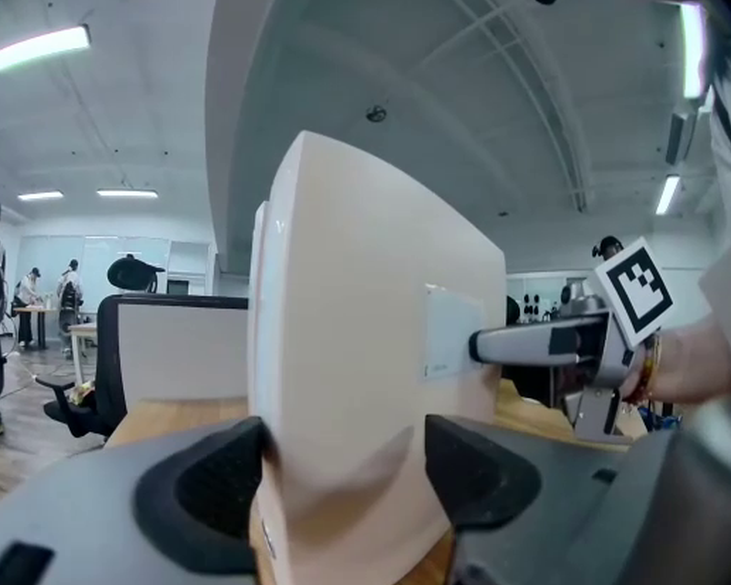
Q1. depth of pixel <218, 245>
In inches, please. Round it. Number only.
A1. 136

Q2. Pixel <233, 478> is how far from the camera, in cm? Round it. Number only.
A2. 5

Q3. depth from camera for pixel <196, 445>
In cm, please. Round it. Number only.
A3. 4

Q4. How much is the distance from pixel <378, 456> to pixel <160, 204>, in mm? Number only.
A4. 5600

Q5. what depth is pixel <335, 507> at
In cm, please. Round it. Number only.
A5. 6

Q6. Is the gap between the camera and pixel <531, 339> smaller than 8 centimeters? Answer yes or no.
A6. No.

